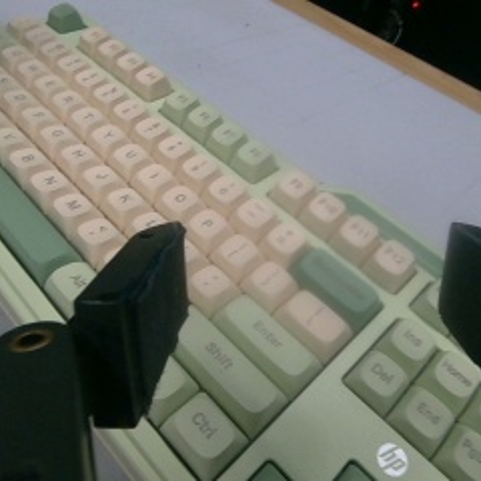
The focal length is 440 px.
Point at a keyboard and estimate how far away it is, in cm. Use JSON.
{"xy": [61, 149], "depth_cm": 20.8}
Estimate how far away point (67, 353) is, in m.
0.06
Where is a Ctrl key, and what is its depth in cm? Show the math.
Pixel: (201, 435)
Edges: (182, 456), (225, 417)
Apparent span = √((225 - 182)² + (456 - 417)²) = 58 px
Real span ≈ 1.7 cm
Depth = focal length × real span / apparent span = 440 × 1.7 / 58 = 12.9 cm
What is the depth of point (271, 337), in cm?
15.7
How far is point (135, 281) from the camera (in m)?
0.07
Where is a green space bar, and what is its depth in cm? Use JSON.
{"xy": [43, 251], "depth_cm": 16.6}
